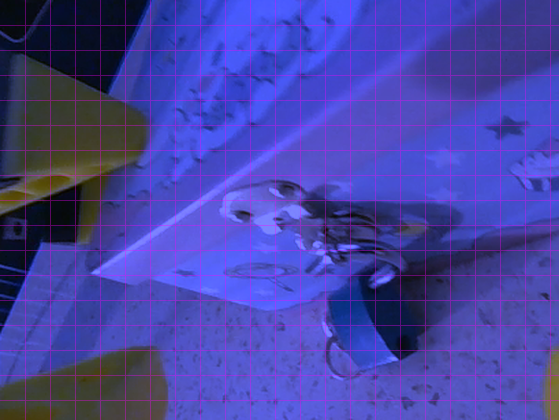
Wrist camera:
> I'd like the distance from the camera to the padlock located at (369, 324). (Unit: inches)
About 5.5 inches
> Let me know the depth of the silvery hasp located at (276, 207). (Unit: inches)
About 4.7 inches
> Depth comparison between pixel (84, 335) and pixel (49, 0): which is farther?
Pixel (84, 335)
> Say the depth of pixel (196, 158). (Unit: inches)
About 5.1 inches
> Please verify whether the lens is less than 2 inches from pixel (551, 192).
No
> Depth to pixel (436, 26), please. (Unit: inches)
About 2.9 inches
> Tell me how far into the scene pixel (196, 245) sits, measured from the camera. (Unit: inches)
About 5.7 inches
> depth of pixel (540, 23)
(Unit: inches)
About 2.7 inches
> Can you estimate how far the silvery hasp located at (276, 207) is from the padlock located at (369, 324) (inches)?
About 1.7 inches
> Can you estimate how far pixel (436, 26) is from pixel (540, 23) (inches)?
About 0.6 inches
